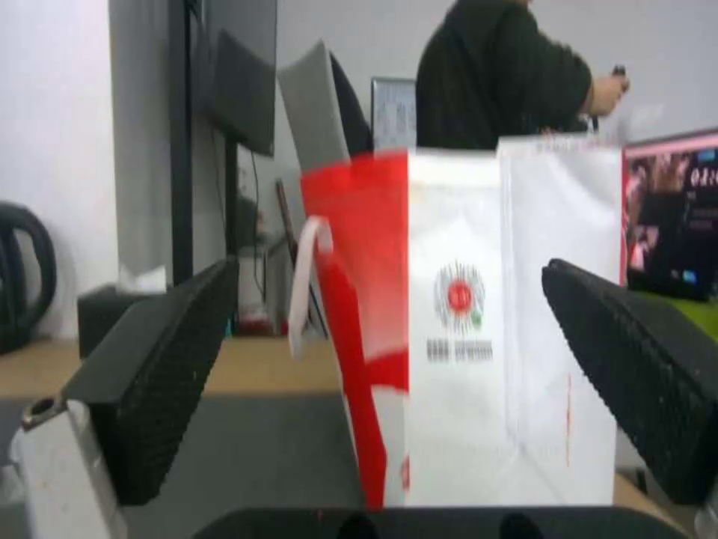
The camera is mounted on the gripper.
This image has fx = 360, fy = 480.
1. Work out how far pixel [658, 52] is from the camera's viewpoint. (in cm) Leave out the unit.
273.3
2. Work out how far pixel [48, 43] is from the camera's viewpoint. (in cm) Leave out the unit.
73.5
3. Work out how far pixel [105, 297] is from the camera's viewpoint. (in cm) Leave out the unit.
71.0
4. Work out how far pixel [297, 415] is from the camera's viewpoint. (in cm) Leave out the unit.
57.4
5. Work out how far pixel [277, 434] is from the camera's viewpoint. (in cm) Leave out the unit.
52.4
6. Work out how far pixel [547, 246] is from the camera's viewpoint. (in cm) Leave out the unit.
29.9
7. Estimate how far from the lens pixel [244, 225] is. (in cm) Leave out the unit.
176.3
